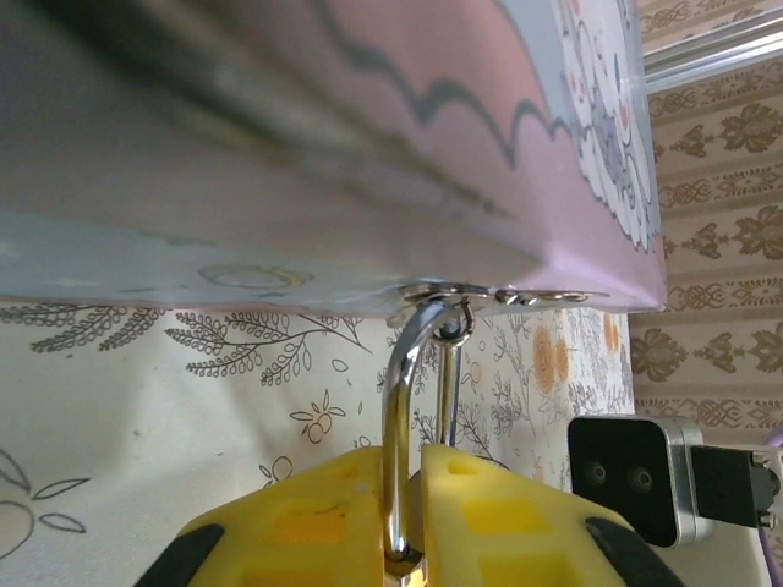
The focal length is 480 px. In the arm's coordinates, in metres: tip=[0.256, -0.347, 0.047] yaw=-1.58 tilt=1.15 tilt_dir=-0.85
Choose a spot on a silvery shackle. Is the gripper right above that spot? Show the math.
Silvery shackle: pixel (399, 402)
Where the gripper would land: (289, 459)
Error right in the image ≈ -0.013 m, after correcting for the viewing angle (in raw pixels, the point is right of the landing spot)
Error up in the image ≈ 0.013 m
Image right, in the arm's axes = (cos(yaw), sin(yaw)) = (cos(-1.58), sin(-1.58)) = (-0.009, -1.000)
Image up, in the arm's axes = (-sin(yaw), cos(yaw)) = (1.000, -0.009)
Move = error right × image right + error up × image up = -0.013 × (-0.009, -1.000) + 0.013 × (1.000, -0.009) = (0.013, 0.013) m
Target = tip + move = (0.256, -0.347) + (0.013, 0.013) = (0.269, -0.334) m
Length of the move = √(0.013² + 0.013²) = 0.018 m
Lined up (within 0.02 m)? 0.018 < 0.02, so yes
